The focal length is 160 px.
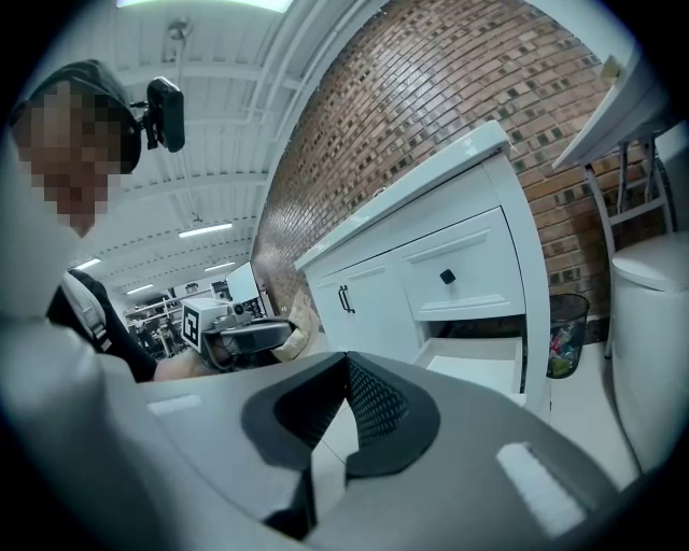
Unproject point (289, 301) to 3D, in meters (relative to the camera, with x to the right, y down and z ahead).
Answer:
(-1.139, 0.549, 3.107)

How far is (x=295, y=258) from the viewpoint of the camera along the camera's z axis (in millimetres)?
2332

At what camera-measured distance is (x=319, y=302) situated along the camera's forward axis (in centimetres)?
93.5

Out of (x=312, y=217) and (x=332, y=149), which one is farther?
(x=312, y=217)

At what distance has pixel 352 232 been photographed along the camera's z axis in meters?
0.543

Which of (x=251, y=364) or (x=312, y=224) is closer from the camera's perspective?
(x=251, y=364)

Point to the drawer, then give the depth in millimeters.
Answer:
(474, 371), 312 millimeters

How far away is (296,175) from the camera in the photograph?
1.797 metres

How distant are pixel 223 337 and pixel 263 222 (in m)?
3.989

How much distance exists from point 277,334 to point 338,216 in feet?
4.289

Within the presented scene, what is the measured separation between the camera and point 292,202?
6.728ft

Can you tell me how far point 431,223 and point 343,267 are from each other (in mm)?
386

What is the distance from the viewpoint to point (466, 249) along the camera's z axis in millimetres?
304

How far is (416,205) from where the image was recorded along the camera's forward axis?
0.373 m

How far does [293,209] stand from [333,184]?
958 mm

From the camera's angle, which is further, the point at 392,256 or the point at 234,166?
the point at 234,166

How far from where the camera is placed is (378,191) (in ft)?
3.194

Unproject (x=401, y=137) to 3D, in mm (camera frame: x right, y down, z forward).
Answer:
(313, -786, 742)

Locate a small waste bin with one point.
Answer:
[567,335]
